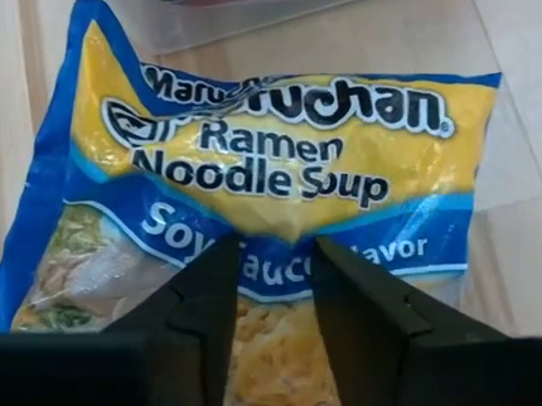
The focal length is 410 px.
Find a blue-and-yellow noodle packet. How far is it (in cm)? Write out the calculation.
Location: (182, 159)
Edges: (28, 177), (465, 258)
Size in the image = √((465 - 28)² + (258 - 177)²) = 444 px
True size ≈ 11.3 cm
Distance = focal length · true size / size in the image = 410 · 11.3 / 444 = 10.4 cm
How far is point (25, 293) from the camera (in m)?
0.101
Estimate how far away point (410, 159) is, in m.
0.100
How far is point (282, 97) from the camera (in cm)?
10.3
